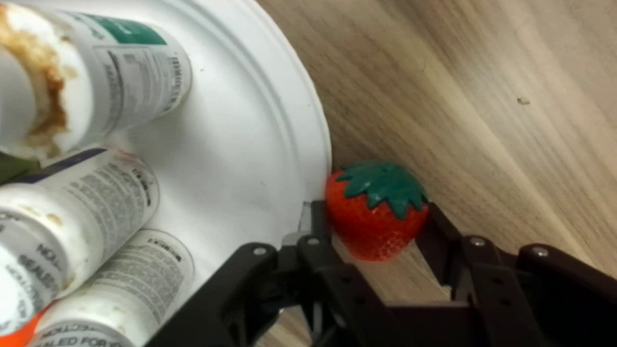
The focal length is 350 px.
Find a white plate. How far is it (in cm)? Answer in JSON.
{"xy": [236, 154], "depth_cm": 17.5}
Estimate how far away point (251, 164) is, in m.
0.176
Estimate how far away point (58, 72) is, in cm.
9.0
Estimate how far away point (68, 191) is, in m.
0.129
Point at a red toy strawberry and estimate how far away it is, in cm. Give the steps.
Pixel: (376, 195)
Opposite edges: (347, 166), (405, 246)
Size in pixels = √((405 − 347)² + (246 − 166)²) = 99 px
Physical size ≈ 4.3 cm
Depth = focal length × physical size ÷ size in pixels = 350 × 4.3 ÷ 99 = 15.2 cm
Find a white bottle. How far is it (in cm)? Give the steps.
Pixel: (75, 207)
Opposite edges: (23, 177), (91, 275)
Size in pixels = √((91 − 23)² + (275 − 177)²) = 119 px
Physical size ≈ 4.3 cm
Depth = focal length × physical size ÷ size in pixels = 350 × 4.3 ÷ 119 = 12.6 cm
